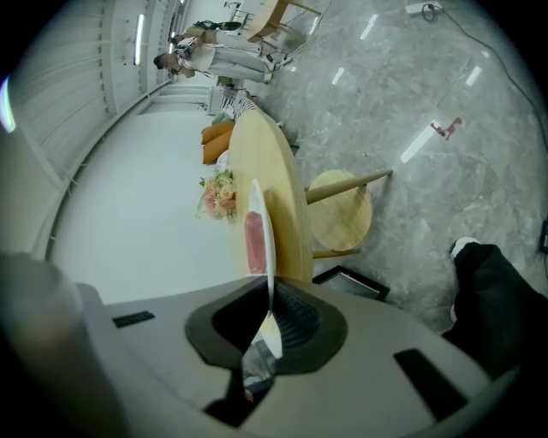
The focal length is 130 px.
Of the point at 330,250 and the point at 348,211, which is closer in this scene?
the point at 348,211

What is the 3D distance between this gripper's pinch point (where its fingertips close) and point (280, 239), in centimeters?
4.3

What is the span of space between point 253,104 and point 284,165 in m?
1.630

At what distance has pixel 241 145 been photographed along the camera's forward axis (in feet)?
0.861

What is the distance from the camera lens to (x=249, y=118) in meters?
0.201

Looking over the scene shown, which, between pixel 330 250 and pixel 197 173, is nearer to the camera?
pixel 330 250

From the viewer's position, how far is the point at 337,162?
0.774 m

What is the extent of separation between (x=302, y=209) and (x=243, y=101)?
6.234ft

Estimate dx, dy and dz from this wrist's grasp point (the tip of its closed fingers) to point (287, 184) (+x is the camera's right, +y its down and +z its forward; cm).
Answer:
(1.9, -8.1, 0.8)

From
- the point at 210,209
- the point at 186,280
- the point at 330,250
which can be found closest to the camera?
the point at 210,209

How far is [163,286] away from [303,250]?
3.657ft

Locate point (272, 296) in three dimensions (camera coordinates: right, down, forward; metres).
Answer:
(-0.001, 0.068, 0.099)

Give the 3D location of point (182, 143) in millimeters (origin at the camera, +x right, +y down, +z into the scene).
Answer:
(-1288, -1032, 1473)

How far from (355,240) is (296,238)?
0.495m

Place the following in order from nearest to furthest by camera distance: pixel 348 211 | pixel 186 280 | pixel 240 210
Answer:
pixel 240 210 → pixel 348 211 → pixel 186 280

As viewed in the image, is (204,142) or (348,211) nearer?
(348,211)

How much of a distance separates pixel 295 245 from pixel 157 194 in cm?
148.2

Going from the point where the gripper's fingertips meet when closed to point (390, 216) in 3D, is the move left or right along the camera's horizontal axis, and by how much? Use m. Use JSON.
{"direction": "right", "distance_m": 0.622}

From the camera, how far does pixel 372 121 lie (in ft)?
1.692

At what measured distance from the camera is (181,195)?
1107mm

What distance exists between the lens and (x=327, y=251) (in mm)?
585

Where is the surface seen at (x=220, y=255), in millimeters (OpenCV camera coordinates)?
(-430, 321, 980)

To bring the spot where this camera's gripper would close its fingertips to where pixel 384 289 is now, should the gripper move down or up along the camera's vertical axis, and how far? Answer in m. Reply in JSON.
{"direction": "down", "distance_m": 0.362}

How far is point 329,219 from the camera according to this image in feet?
1.955

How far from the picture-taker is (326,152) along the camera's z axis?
2.748 ft

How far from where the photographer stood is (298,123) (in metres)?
1.041

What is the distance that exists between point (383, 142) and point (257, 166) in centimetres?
74.6
